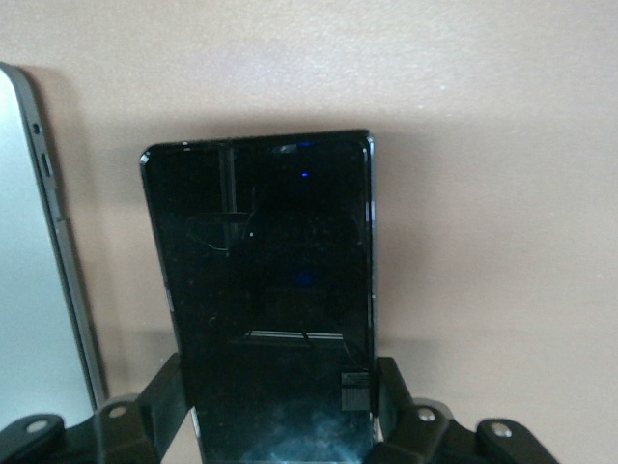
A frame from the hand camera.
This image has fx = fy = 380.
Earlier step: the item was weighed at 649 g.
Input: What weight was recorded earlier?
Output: 649 g
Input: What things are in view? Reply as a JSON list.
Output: ["phone", "flat silver device", "gripper fingers", "beige surface"]
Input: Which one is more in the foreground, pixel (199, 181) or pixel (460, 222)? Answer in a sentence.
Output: Of pixel (199, 181) and pixel (460, 222), the lower depth value goes to pixel (199, 181).
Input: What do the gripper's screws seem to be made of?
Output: metal
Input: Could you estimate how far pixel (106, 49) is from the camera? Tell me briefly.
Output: The scene depth at pixel (106, 49) is 4.8 inches.
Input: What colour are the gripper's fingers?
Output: black
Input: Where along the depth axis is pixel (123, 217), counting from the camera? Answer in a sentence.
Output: The estimated depth of pixel (123, 217) from the camera is 5.5 inches.
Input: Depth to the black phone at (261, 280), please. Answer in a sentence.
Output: The camera's distance to the black phone at (261, 280) comes out to 4.8 inches.
